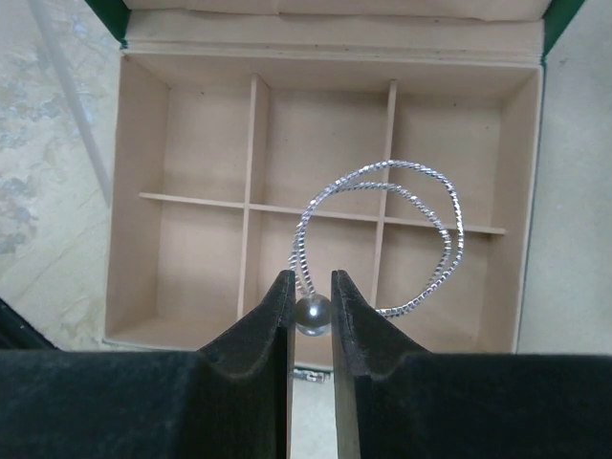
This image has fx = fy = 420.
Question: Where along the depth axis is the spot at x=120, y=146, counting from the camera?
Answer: 23.4 cm

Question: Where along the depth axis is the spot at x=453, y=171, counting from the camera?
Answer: 26.1 cm

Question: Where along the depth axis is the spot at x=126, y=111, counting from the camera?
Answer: 23.7 cm

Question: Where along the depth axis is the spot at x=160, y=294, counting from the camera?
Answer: 29.4 cm

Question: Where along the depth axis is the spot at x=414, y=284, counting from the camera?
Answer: 26.5 cm

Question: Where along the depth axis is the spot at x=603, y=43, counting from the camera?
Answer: 25.0 cm

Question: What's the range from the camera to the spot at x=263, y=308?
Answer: 10.4 cm

